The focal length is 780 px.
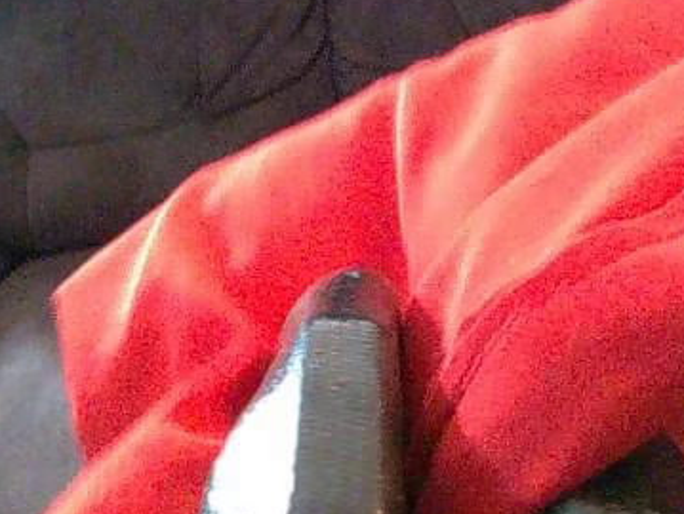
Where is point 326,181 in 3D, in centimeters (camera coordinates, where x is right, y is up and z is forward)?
(-0.2, 1.2, 12.3)

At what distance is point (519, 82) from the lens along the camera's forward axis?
111 mm

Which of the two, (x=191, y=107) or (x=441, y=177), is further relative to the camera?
(x=191, y=107)

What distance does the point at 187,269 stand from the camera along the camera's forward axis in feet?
0.400

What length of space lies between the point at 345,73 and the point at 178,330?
1.789 ft

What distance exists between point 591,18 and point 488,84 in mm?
18

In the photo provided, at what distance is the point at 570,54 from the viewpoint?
0.359ft

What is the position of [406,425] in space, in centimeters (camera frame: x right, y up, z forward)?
(0.6, -1.5, 6.7)

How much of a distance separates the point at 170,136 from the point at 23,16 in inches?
6.79

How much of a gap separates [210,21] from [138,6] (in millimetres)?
68

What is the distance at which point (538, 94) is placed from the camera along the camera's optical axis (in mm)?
105

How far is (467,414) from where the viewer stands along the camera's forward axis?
0.198ft

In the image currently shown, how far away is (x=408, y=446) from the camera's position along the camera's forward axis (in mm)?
65

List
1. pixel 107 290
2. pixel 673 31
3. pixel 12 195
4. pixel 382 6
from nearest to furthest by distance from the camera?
pixel 673 31
pixel 107 290
pixel 382 6
pixel 12 195

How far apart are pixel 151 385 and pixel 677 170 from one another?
0.079 metres

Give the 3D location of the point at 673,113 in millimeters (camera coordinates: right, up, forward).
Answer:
(32, 14, 72)

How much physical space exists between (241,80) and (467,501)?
63.0cm

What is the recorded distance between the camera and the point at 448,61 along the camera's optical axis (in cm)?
12.8

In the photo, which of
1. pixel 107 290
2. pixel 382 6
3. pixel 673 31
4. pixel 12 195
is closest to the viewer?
pixel 673 31

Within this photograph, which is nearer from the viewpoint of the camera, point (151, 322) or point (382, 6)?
point (151, 322)

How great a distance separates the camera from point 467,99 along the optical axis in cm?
11.7

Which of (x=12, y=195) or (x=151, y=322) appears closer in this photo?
(x=151, y=322)

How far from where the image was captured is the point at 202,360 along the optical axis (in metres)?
0.111
